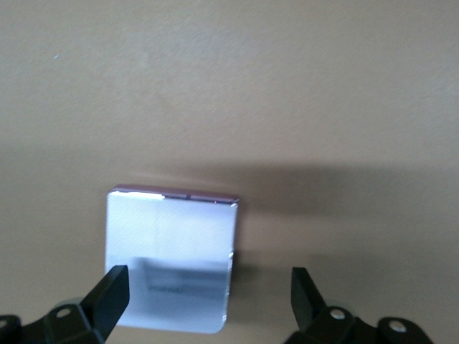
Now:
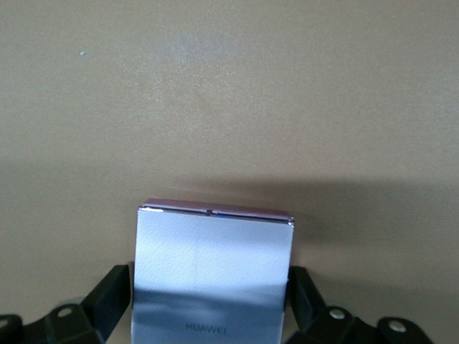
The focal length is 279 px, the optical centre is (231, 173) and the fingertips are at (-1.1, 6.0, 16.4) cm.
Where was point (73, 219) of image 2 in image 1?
[54, 201]
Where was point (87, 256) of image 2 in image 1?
[68, 233]
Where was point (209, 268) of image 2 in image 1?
[168, 241]
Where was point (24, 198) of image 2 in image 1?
[8, 184]
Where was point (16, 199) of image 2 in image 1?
[1, 185]
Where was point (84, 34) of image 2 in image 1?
[57, 40]
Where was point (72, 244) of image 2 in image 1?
[54, 223]
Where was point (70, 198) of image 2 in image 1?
[50, 184]
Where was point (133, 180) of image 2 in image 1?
[105, 167]
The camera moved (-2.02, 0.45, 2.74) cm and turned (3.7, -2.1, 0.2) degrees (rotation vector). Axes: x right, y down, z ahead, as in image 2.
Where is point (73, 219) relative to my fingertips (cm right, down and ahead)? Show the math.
Match in image 1: (54, 201)
Lens distortion: small
Corrected for the turn = (54, 201) rotated by (-3.7, 2.1, -0.2) degrees = (67, 219)
Disparity in x = 67 - 73 = -6 px, too small to triangulate
Depth ≈ 15.3 cm
Right of the camera ≈ -8.8 cm
Down from the camera ≈ 2.6 cm
Offset = (right, down, depth) - fingertips = (-8.8, 2.6, 15.3) - (-1.1, 6.0, 16.4) = (-7.7, -3.4, -1.1) cm
Would closing now pinch that exact spot? no
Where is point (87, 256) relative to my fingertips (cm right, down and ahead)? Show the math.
Match in image 1: (68, 233)
Lens distortion: small
Corrected for the turn = (68, 233) rotated by (-3.7, 2.1, -0.2) degrees = (79, 251)
Disparity in x = 79 - 87 = -8 px, too small to triangulate
Depth ≈ 15.5 cm
Right of the camera = (x - centre x) × depth / focal length = (87 - 231) × 15.5 / 279 = -8.0 cm
Down from the camera = (y - centre y) × depth / focal length = (256 - 173) × 15.5 / 279 = 4.6 cm
Offset = (right, down, depth) - fingertips = (-8.0, 4.6, 15.5) - (-1.1, 6.0, 16.4) = (-6.9, -1.4, -0.9) cm
Would closing now pinch that exact spot? no
